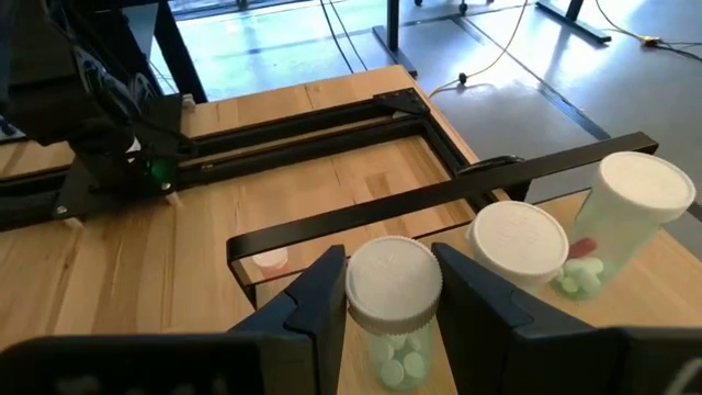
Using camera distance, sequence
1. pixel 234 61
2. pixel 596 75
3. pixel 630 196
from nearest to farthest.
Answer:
pixel 630 196 → pixel 596 75 → pixel 234 61

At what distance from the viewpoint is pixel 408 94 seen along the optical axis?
494mm

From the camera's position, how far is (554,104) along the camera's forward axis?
1.995m

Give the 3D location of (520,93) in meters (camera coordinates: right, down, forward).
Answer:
(0.953, -0.613, 2.081)

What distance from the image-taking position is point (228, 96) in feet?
7.217

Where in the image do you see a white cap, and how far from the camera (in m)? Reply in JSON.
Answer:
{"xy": [393, 294], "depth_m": 0.090}

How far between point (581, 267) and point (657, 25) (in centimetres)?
339.9

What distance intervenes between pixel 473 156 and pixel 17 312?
1.582ft

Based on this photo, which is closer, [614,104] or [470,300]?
[470,300]

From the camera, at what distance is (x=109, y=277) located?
344mm

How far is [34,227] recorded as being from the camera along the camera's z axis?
1.288 feet

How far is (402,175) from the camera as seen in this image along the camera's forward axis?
0.422 m

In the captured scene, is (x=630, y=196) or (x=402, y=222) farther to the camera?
(x=402, y=222)

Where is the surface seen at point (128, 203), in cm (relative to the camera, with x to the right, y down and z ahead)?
(-26.2, 0.6, 40.1)

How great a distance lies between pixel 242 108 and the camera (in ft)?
1.746

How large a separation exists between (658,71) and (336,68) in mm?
2007

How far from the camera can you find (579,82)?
2.129 metres

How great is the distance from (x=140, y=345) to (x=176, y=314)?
12.83 inches
